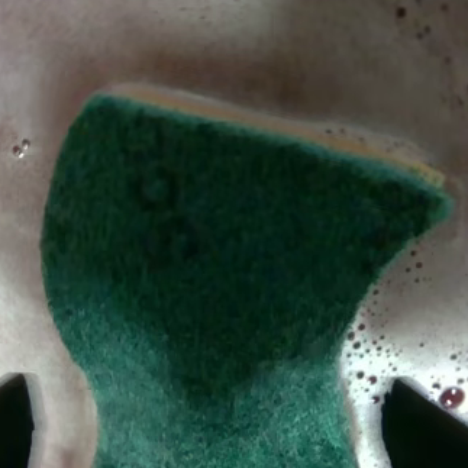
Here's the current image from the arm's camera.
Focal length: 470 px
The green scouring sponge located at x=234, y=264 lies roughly 31 millimetres from the fingertips.
